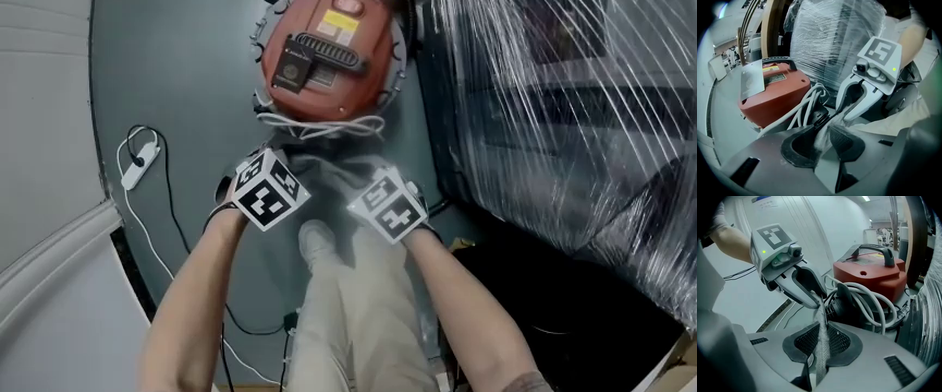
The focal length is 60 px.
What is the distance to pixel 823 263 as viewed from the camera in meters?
1.023

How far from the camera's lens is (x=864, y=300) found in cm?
9.1

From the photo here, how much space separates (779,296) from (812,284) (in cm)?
87.1

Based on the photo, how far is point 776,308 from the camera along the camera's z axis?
2.721ft

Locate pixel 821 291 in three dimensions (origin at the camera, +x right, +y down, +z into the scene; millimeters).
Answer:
(5, -5, 136)

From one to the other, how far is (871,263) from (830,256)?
112.2cm

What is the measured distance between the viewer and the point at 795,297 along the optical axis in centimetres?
10.7

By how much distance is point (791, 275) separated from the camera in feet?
0.347

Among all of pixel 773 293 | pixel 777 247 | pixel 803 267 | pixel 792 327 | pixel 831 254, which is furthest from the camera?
pixel 831 254

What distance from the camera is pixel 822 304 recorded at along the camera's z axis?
12.4 centimetres

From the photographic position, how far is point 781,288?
98mm

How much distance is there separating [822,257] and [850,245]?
1.055 metres

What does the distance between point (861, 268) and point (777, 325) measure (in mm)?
1026

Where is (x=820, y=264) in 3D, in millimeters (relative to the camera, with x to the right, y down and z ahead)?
(14, -516, 999)

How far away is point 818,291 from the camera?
14.2 centimetres

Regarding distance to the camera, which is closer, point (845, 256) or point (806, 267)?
point (806, 267)

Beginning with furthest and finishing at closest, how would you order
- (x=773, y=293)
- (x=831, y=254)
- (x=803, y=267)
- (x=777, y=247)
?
(x=831, y=254) > (x=773, y=293) > (x=803, y=267) > (x=777, y=247)

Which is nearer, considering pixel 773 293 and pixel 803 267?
pixel 803 267

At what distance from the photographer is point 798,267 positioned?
0.121 m

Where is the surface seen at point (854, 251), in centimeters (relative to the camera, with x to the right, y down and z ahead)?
(9.8, -12.0, 13.3)

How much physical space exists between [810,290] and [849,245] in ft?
5.914

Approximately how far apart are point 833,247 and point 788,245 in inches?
50.07

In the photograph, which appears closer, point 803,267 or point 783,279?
point 783,279
